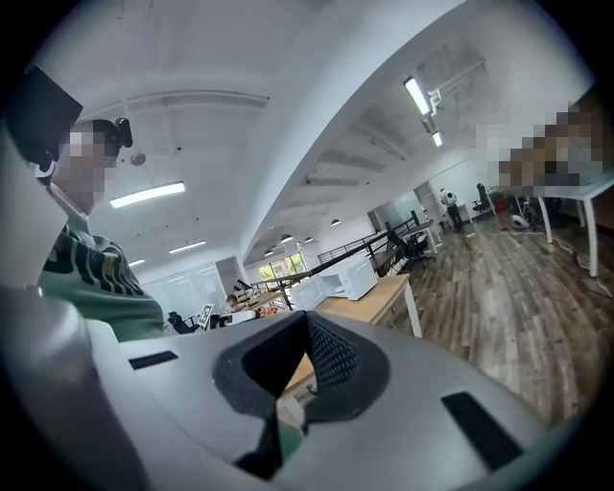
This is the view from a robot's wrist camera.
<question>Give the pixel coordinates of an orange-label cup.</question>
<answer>Not visible</answer>
